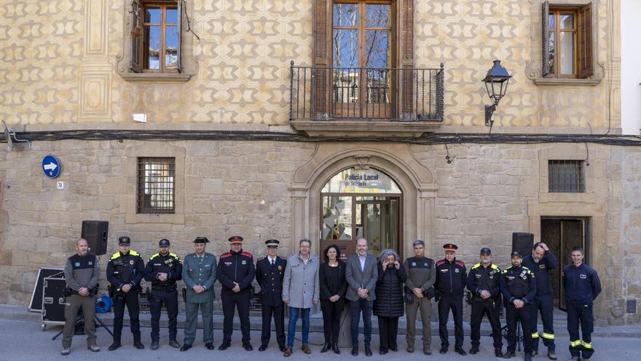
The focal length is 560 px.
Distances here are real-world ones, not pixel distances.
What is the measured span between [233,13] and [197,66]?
121 centimetres

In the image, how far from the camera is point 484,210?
33.7 ft

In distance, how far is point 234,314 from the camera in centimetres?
929

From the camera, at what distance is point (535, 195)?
10.3 meters

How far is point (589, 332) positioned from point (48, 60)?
411 inches

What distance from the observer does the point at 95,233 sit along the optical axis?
30.4 ft

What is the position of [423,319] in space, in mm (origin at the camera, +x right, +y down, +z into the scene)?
(1556, 2089, 8391)

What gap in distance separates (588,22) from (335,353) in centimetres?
767

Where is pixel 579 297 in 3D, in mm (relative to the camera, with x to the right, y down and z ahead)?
(3753, 1689, 8055)

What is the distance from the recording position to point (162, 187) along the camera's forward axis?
10.5 meters

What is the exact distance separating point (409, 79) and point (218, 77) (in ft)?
11.6

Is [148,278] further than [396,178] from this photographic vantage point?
No

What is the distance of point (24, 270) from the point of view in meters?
10.6

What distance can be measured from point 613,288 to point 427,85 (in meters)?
5.06

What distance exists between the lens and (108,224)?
1023cm

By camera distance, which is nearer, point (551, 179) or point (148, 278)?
point (148, 278)

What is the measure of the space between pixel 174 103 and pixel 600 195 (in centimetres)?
808

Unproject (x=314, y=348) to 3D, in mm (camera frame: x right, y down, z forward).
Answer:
(-94, 2559, 8453)

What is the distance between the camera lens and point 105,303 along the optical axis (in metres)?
9.77

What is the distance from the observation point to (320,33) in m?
10.2
